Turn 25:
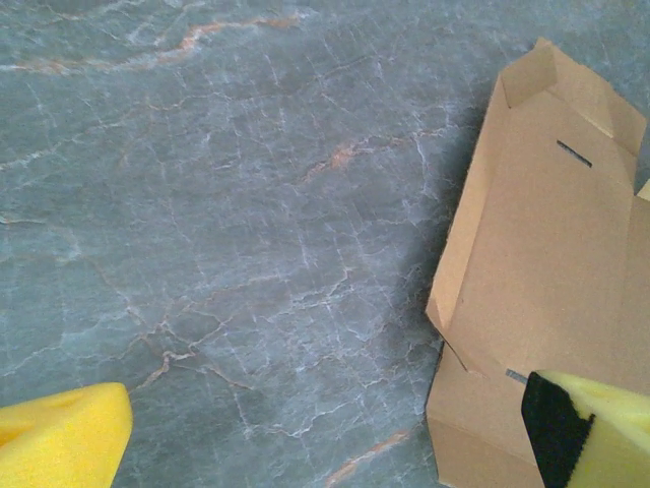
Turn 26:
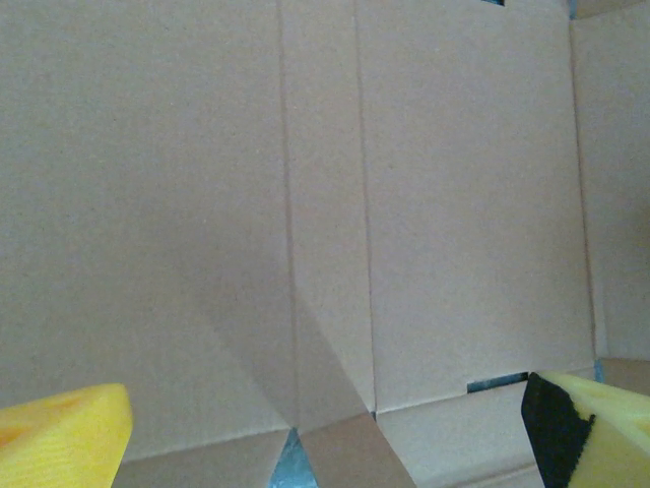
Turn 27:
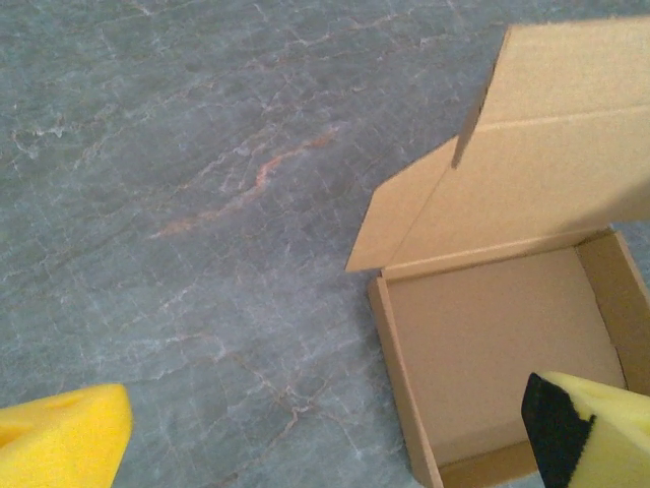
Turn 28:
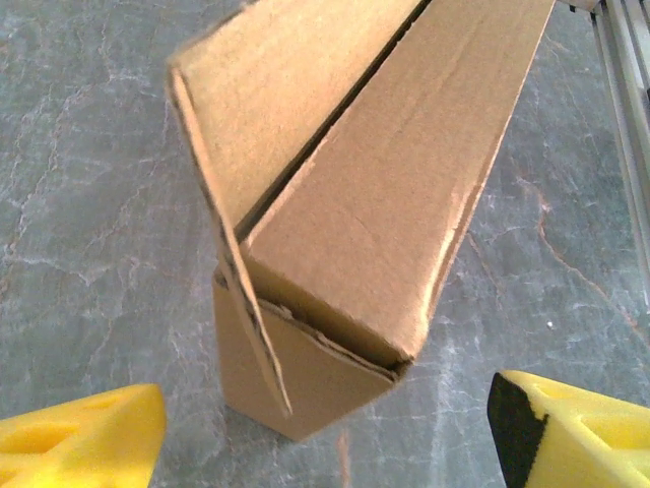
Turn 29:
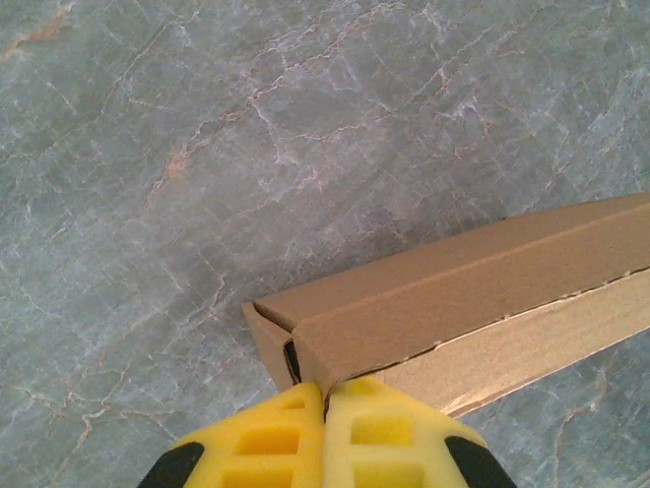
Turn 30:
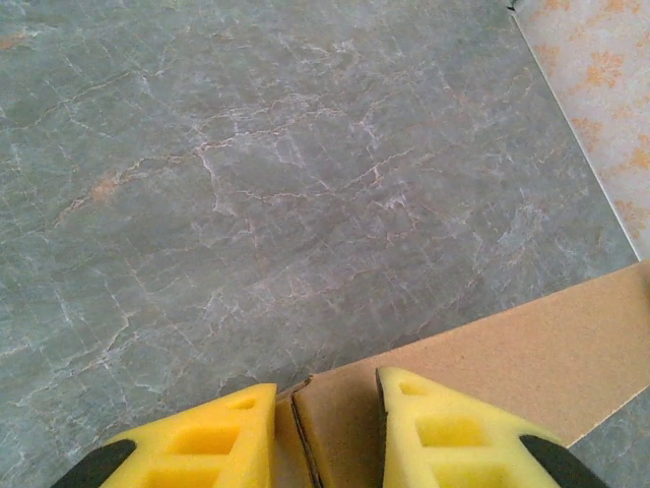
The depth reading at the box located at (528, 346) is 12.7 cm.
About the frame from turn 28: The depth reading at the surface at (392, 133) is 9.7 cm.
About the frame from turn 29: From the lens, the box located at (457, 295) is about 10.3 cm away.
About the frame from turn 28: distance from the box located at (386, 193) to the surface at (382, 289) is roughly 2.3 cm
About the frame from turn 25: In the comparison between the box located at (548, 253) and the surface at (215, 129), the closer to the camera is the surface at (215, 129).
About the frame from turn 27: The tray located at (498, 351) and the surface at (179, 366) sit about 24.2 cm from each other.
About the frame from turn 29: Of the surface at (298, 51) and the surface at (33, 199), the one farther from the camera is the surface at (298, 51).
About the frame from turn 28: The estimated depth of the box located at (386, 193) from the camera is 8.7 cm.
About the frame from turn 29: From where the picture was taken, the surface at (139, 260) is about 23.1 cm away.
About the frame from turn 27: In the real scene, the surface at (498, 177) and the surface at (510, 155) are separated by 1.8 cm, point to point.
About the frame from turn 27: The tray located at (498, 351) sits 31.4 cm from the camera.
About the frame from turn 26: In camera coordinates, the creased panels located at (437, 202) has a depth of 18.9 cm.
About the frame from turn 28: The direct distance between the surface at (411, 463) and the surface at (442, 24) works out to 19.1 cm.
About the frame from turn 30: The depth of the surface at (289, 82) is 31.4 cm.
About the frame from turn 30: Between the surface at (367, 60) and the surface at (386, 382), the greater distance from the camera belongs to the surface at (367, 60).
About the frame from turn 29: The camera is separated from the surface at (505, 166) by 30.0 cm.
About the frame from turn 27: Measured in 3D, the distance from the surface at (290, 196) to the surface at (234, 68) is 13.1 cm.
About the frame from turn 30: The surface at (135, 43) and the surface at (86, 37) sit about 2.8 cm from each other.
